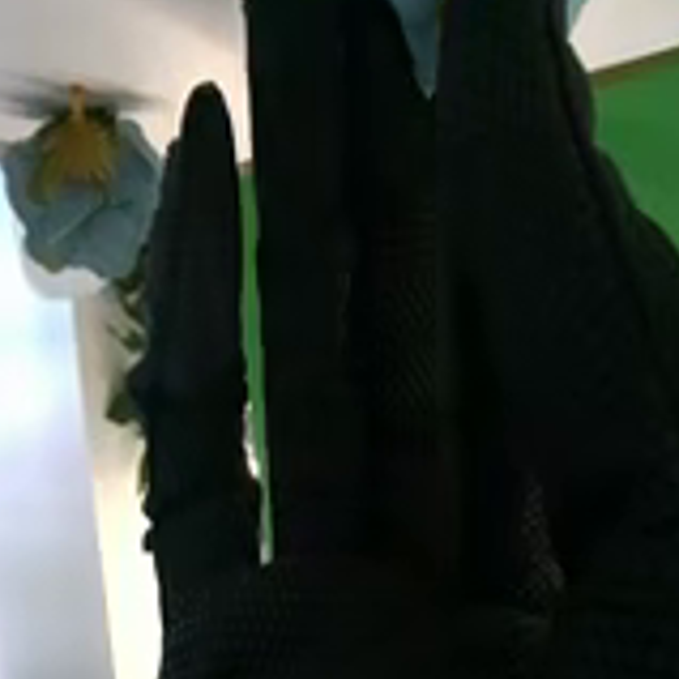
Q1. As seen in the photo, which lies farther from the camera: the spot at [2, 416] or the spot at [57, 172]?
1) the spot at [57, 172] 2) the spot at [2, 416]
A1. 2) the spot at [2, 416]

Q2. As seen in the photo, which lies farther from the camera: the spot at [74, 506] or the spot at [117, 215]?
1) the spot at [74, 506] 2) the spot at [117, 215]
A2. 1) the spot at [74, 506]

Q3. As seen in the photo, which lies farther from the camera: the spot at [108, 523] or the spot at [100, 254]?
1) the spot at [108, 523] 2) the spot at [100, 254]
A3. 1) the spot at [108, 523]

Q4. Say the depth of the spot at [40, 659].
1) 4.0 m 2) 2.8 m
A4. 2) 2.8 m

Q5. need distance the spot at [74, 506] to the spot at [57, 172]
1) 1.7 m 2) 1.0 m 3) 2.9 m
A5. 3) 2.9 m

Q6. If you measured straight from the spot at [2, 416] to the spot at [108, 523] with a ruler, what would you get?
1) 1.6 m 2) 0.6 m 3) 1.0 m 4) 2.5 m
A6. 2) 0.6 m

